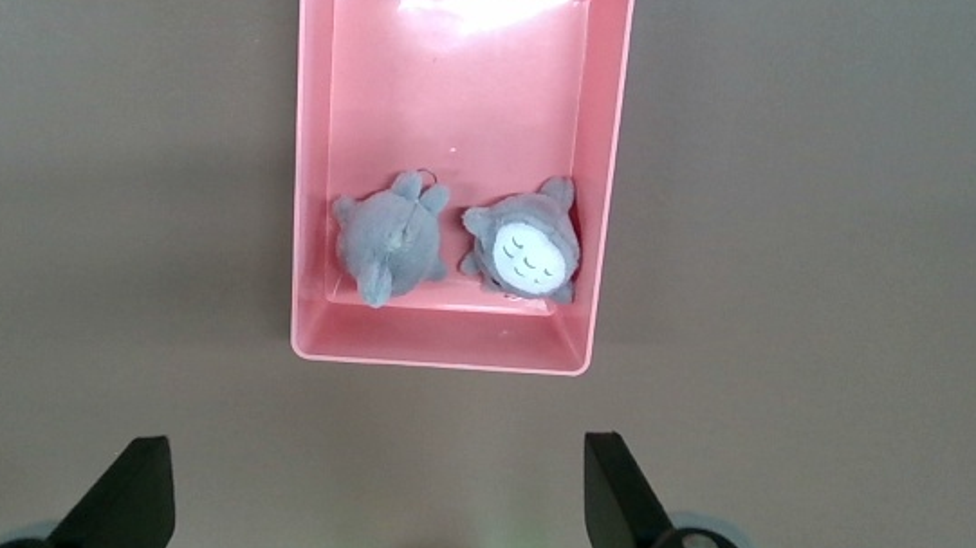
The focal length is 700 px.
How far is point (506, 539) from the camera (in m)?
0.708
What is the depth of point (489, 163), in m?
0.624
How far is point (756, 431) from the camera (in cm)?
67.6
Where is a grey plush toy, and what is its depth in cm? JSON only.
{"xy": [390, 233], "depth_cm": 57.1}
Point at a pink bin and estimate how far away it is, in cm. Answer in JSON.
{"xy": [453, 63], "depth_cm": 60.5}
